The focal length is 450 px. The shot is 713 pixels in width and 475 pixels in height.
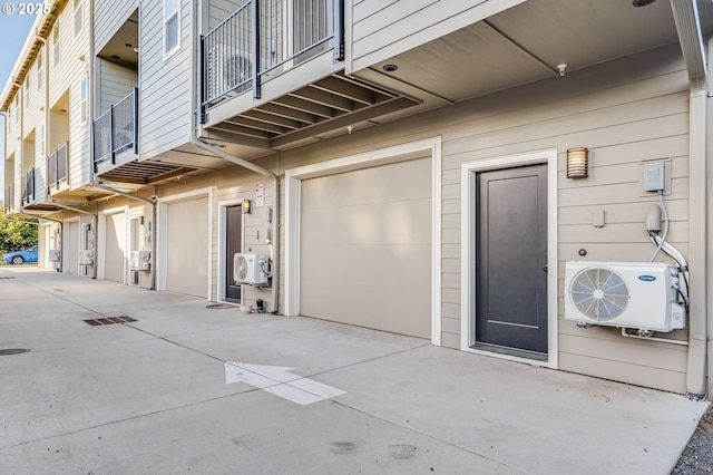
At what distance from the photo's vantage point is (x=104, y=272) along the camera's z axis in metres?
13.8

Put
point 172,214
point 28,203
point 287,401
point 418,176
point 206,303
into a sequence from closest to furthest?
point 287,401
point 418,176
point 206,303
point 172,214
point 28,203

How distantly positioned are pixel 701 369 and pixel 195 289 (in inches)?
333

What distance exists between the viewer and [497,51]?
345cm

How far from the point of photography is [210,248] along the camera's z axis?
343 inches

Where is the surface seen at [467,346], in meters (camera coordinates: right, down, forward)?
(1.13, 1.11, 4.58)

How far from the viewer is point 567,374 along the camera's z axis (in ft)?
12.6

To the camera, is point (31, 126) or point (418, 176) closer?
point (418, 176)

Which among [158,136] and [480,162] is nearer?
[480,162]

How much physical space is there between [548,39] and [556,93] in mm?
866

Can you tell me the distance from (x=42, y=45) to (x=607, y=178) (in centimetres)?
1742

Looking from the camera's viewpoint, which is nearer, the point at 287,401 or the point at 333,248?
the point at 287,401

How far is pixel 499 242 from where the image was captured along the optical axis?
4.51m

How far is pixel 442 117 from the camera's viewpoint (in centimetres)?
488

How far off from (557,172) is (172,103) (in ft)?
18.6

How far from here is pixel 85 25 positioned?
10.6 m

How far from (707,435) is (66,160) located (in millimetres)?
13716

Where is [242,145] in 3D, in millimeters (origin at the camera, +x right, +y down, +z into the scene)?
(-1678, -1351, 6578)

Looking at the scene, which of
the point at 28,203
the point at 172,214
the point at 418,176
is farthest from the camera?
the point at 28,203

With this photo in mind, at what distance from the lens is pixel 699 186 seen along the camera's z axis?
3193mm

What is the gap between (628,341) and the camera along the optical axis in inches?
140

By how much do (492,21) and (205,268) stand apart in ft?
24.8

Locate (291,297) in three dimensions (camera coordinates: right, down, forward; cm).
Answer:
(-101, 92, 691)
